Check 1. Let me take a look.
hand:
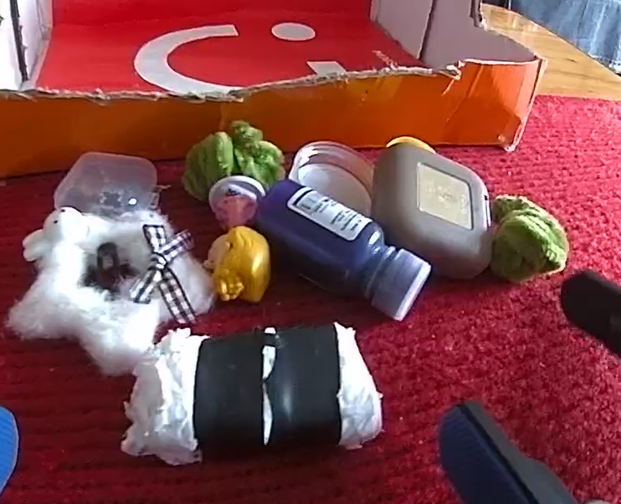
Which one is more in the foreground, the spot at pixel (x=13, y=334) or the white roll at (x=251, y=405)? The white roll at (x=251, y=405).
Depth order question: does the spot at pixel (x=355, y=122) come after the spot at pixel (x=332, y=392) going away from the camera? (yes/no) Yes.
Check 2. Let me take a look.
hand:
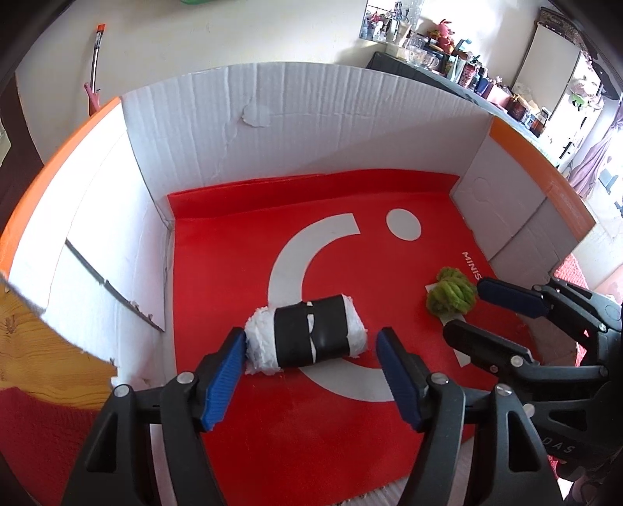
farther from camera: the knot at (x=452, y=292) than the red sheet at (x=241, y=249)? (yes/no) No.
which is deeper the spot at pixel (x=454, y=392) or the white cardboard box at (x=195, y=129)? The white cardboard box at (x=195, y=129).
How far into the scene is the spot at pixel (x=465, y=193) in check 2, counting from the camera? Approx. 19.7 centimeters.
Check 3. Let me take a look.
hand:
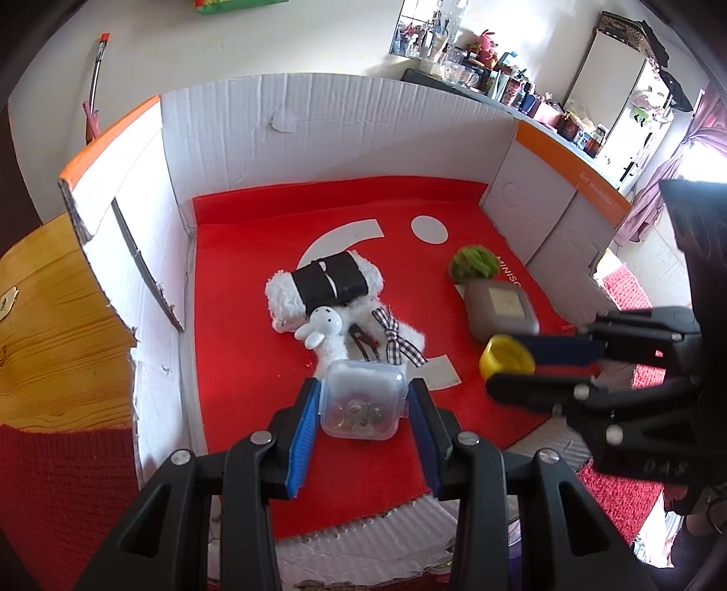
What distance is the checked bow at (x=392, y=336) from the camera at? Approx. 13.8 centimeters.
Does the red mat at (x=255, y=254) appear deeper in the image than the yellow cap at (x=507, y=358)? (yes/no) Yes.
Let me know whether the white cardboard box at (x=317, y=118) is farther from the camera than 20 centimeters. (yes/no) No.
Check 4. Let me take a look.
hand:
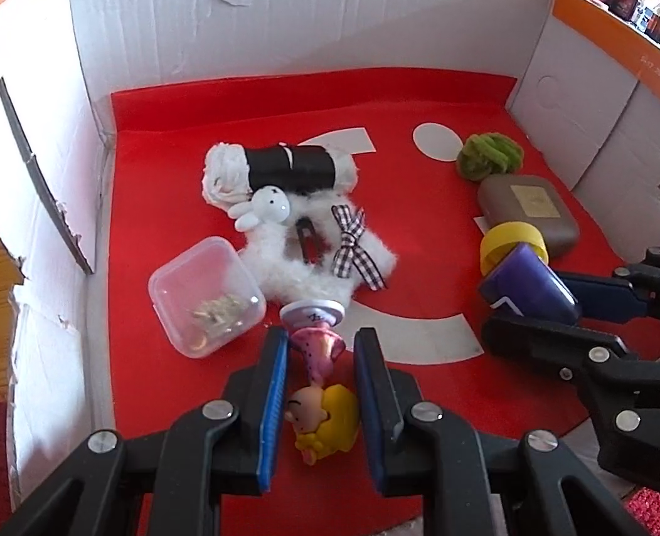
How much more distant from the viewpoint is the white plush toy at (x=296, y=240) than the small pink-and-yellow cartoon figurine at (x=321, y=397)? Approx. 3.8 centimeters.
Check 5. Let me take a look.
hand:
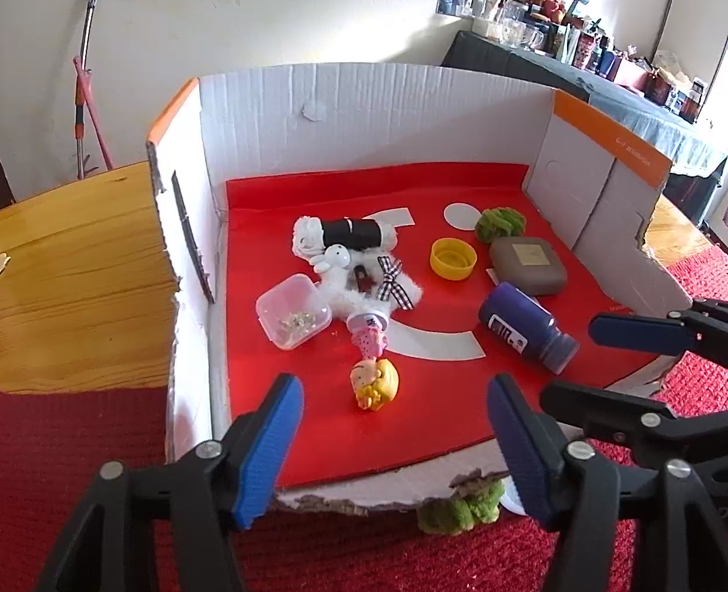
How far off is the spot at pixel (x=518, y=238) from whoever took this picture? Approx. 23.5 centimeters.
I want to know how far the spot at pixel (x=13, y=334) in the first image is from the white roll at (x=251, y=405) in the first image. Approx. 8.2 centimeters.
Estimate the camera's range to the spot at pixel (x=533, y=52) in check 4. Approx. 20.8 centimeters.
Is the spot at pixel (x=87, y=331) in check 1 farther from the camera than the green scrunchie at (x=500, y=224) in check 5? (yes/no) No.
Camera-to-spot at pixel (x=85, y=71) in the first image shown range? Approx. 27.5 centimeters.
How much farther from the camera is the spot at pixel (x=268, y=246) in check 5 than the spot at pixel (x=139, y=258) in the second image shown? 12.8 centimeters.
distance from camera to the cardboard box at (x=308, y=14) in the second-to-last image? Approx. 16.2 centimeters.
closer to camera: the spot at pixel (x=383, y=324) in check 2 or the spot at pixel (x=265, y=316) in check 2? The spot at pixel (x=265, y=316) in check 2.
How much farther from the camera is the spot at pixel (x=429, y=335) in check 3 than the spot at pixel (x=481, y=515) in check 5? 4.4 centimeters.
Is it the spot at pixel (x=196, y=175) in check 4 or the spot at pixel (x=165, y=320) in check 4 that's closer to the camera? The spot at pixel (x=165, y=320) in check 4.
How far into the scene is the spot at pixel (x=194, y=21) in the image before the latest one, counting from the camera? Approx. 14.5 centimeters.
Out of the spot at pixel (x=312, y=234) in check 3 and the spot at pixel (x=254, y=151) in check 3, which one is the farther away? The spot at pixel (x=312, y=234) in check 3.
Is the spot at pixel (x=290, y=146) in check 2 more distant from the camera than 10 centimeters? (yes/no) Yes.
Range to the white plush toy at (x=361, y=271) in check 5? Approx. 21.1 centimeters.
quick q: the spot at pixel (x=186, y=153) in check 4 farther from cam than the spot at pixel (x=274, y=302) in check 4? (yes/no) Yes.
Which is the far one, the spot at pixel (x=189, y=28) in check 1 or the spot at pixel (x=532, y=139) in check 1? The spot at pixel (x=189, y=28) in check 1.
